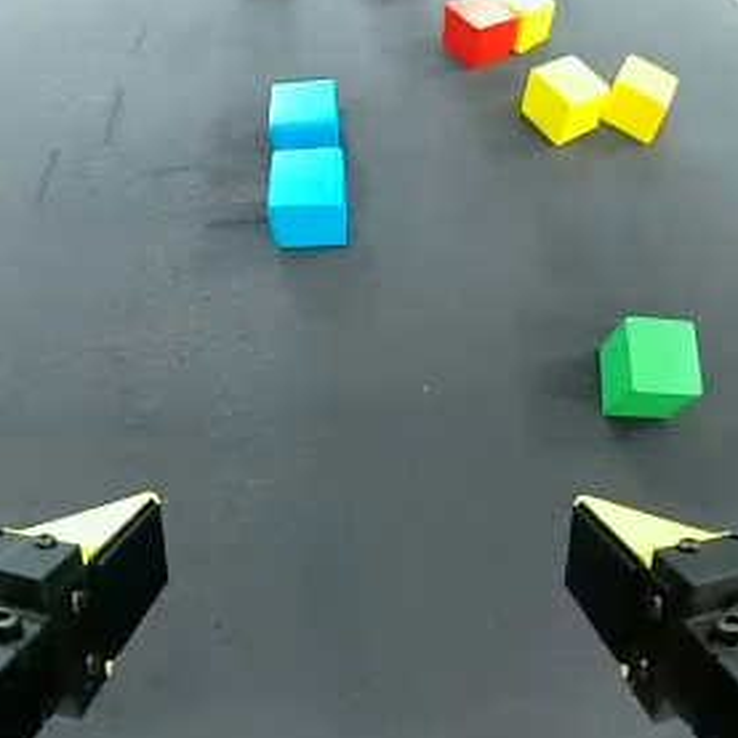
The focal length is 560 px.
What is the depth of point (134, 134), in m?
0.279
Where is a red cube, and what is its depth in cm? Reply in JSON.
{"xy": [478, 22], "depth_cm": 27.3}
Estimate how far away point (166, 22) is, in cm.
32.9
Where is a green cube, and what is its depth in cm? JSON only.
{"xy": [648, 361], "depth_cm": 18.4}
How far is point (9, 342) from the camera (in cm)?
22.4
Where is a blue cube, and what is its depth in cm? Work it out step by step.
Position in the image: (305, 179)
Edges: (307, 150), (307, 246)
Apparent size = 246 - 150 = 96 px
True size ≈ 4.0 cm
Depth = focal length × true size / apparent size = 560 × 4.0 / 96 = 23.3 cm
